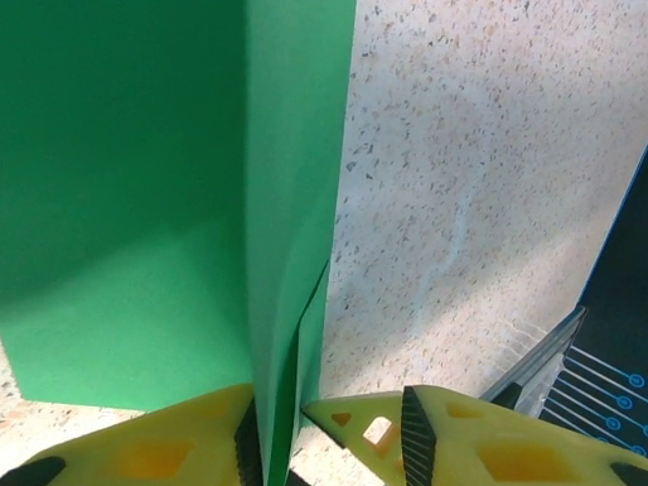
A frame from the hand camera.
Estimate the camera's range to the green paper at [115, 152].

0.093 metres.

How far does the green paper at [115, 152] sit to either side of the jaws?

0.042 metres left.

The green paper at [115, 152] relative to the end effector axis, up/down, as seen from the wrist camera?

0.043 metres up.

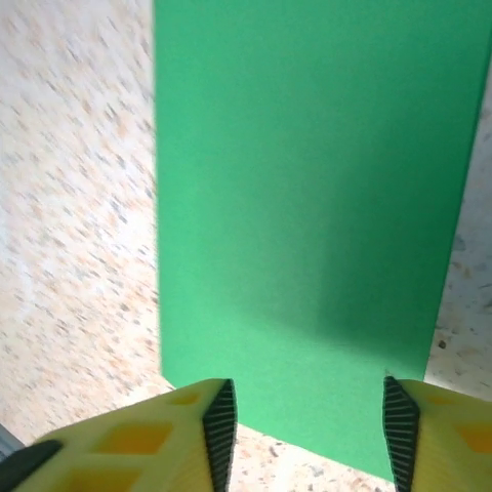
Estimate the camera's range to the paper at [314, 195].

0.107 metres.

How far does the paper at [314, 195] sit to either side of the jaws?

0.001 metres right.

The paper at [314, 195] relative to the end effector axis, up/down, as seen from the wrist camera?

0.038 metres up.

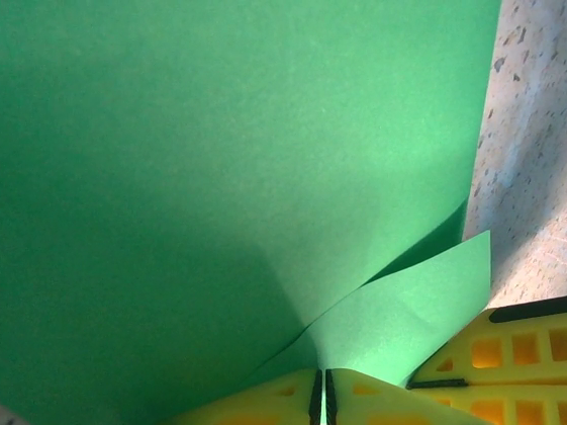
Estimate the camera's range to the green paper at [225, 182].

0.056 metres.

How far does the green paper at [225, 182] sit to either side of the jaws?

0.014 metres left.

The green paper at [225, 182] relative to the end effector axis, up/down, as seen from the wrist camera?

0.055 metres up.

